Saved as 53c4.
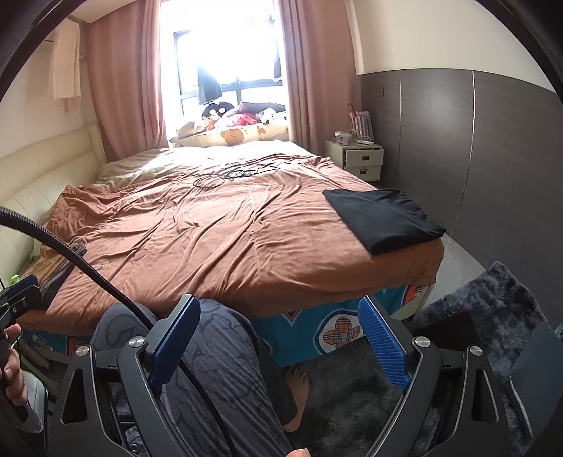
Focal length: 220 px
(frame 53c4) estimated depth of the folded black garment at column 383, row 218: 0.532 m
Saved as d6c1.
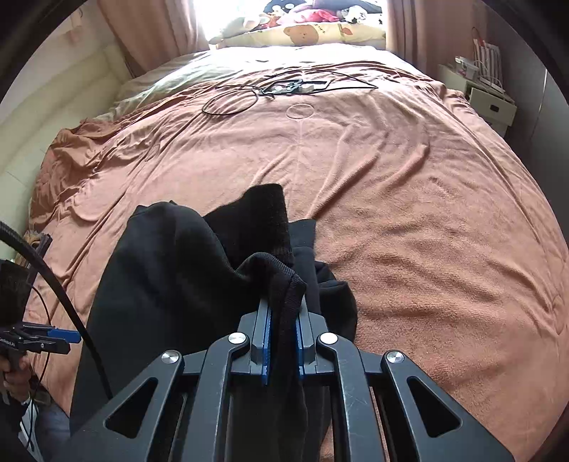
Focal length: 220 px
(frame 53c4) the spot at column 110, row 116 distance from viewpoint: 1.100 m
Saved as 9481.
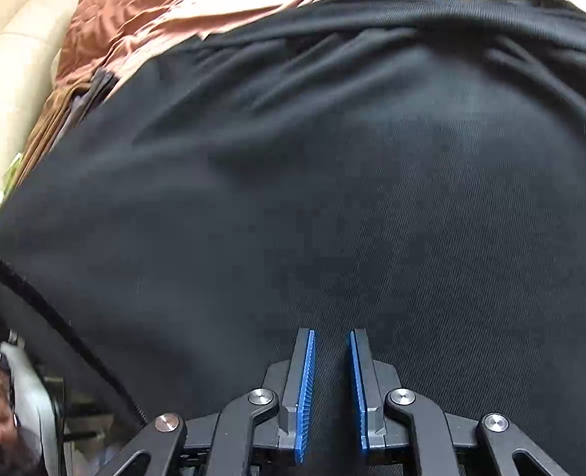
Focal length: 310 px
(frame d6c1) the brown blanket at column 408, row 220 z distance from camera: 0.237 m
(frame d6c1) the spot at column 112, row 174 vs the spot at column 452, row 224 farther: The spot at column 112, row 174
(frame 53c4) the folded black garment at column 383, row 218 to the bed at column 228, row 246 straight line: 0.393 m
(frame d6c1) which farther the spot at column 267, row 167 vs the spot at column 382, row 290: The spot at column 267, row 167
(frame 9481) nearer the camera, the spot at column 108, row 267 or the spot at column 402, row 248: The spot at column 402, row 248
